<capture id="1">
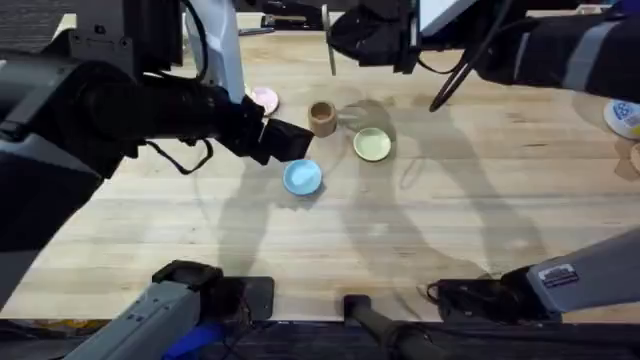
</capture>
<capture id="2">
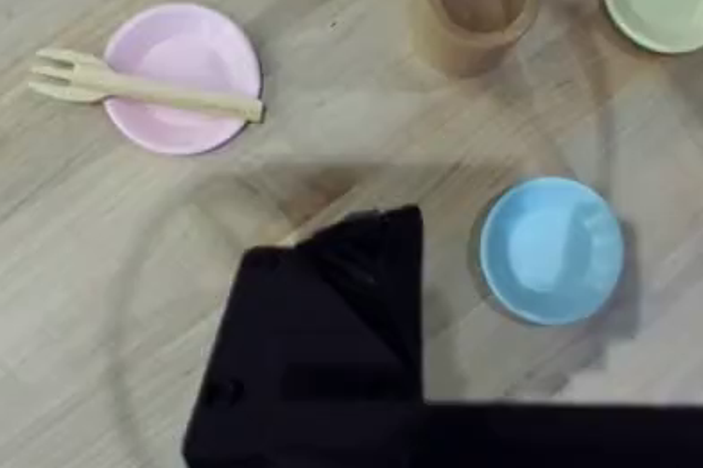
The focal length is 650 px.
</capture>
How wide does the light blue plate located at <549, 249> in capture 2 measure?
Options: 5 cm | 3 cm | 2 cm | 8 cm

8 cm

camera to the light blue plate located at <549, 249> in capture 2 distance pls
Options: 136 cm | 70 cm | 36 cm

36 cm

